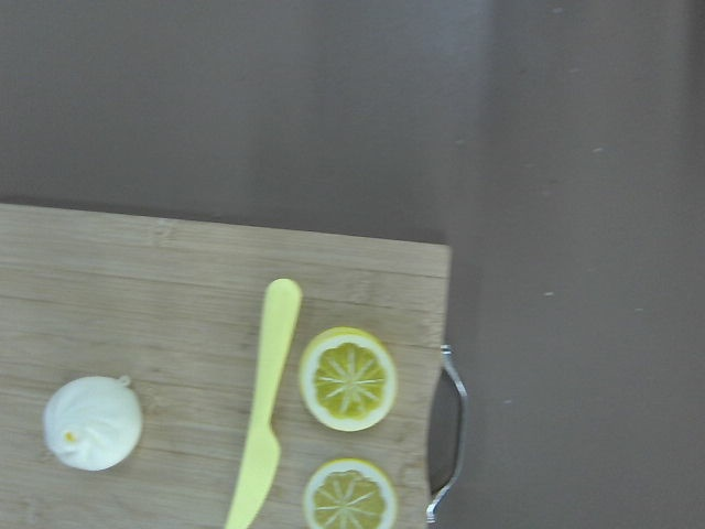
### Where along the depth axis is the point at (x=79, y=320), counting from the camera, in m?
0.347 m

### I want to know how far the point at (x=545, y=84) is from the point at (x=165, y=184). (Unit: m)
0.259 m

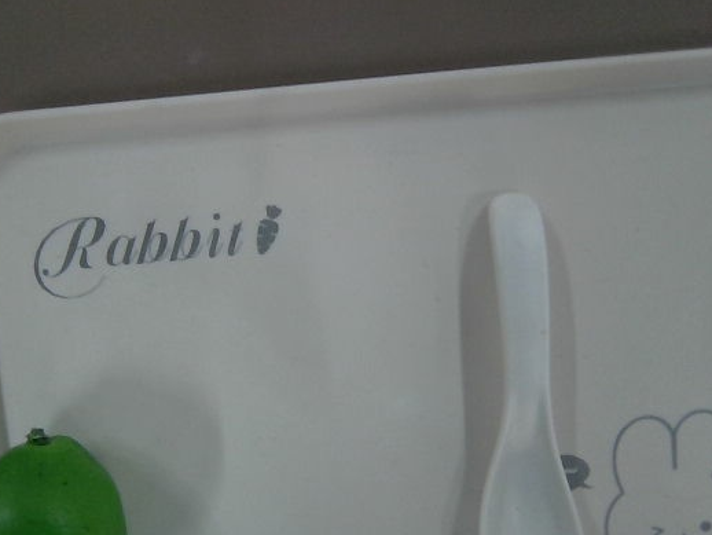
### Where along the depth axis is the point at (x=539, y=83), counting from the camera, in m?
0.214 m

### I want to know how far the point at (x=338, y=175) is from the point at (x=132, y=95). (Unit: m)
0.075 m

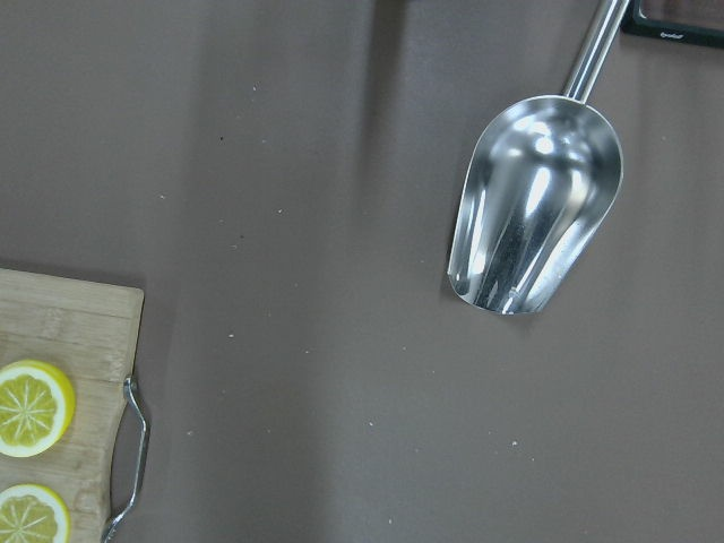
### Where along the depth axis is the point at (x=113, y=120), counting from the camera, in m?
0.381 m

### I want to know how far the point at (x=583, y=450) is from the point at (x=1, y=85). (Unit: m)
0.499 m

